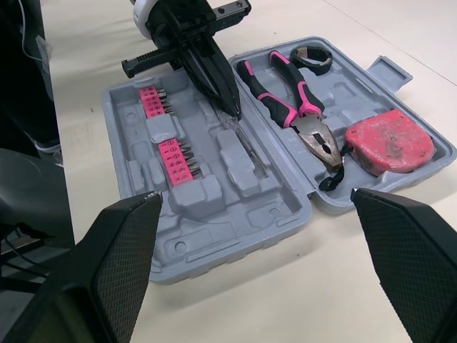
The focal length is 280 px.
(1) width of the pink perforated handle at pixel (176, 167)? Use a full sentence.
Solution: From the image, the width of the pink perforated handle at pixel (176, 167) is estimated at 1.6 centimeters.
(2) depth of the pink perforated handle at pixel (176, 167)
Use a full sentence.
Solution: From the lens, the pink perforated handle at pixel (176, 167) is about 22.2 centimeters away.
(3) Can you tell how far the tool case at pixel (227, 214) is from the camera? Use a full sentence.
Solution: The tool case at pixel (227, 214) is at a depth of 20.4 centimeters.
